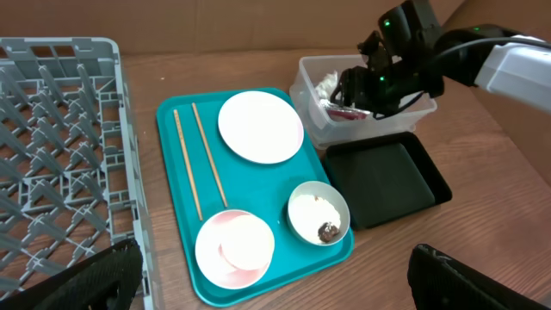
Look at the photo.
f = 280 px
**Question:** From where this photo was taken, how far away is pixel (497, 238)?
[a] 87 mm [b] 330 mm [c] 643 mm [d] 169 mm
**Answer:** c

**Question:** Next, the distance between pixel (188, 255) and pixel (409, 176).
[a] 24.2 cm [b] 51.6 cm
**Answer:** b

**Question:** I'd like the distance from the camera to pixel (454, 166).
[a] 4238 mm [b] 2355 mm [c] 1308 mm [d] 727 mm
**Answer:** d

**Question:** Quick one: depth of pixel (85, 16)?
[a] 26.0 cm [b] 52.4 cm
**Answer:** b

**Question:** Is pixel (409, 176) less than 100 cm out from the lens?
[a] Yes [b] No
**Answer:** a

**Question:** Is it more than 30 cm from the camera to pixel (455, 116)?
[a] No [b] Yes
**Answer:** b

